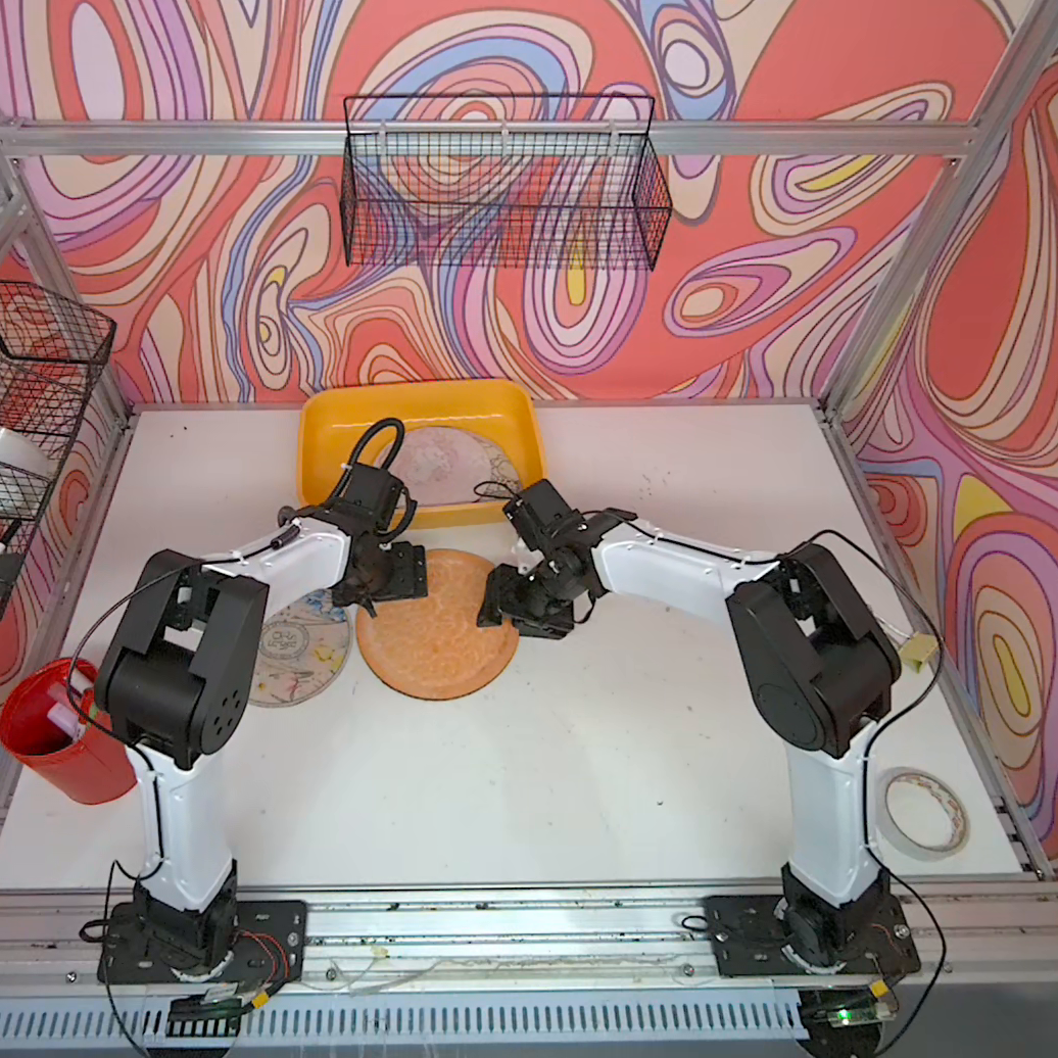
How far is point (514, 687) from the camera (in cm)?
92.9
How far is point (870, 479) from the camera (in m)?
1.188
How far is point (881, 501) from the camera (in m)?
1.155
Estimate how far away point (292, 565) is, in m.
0.627
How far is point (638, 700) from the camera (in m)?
0.913
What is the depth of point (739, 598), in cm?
54.2
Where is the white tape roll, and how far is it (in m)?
(923, 816), 0.823 m
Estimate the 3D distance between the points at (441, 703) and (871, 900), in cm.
46.9
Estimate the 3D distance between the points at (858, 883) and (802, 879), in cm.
4.4
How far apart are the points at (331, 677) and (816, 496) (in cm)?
75.4
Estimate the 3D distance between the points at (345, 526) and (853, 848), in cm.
51.4
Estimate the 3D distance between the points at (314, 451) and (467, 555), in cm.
29.4
